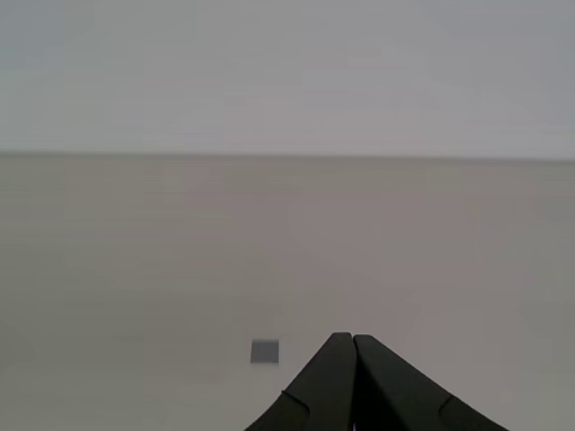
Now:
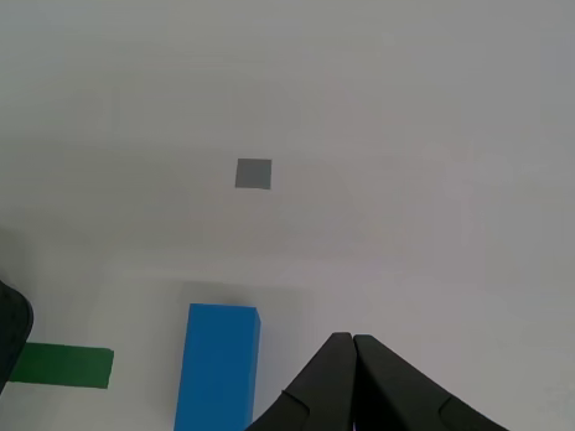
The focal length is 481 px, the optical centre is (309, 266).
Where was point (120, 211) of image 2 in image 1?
[157, 385]
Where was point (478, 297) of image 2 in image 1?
out of view
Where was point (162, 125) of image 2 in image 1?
[193, 314]
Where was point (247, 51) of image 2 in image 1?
[258, 254]
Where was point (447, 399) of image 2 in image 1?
on the gripper
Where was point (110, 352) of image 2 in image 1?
out of view
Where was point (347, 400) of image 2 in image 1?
on the gripper
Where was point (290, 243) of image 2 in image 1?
hidden
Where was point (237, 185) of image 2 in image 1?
[251, 360]
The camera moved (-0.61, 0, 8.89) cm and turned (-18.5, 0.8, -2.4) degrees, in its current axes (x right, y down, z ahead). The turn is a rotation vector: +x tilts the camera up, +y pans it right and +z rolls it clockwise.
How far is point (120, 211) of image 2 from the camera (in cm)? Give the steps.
Match in image 1: (157, 385)
Lens distortion: small
With the camera's turn undone = (157, 385) rotated by (18.5, -0.8, 2.4) degrees = (152, 221)
Disparity in x = 152 − 120 = 32 px
Pixels from centre = 152 − 309 = -157 px
Depth = (focal length × move right − pixels from centre × move ahead) ÷ disparity = (481 × (-0.61) − (-157) × 8.89) ÷ 32 = (-293.41 − (-1395.73)) ÷ 32 = 1102.32 ÷ 32 = 34.4 cm
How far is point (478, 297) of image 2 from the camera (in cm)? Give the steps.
Match in image 1: out of view, so can't triangulate
Depth by eye ≈ 33.0 cm
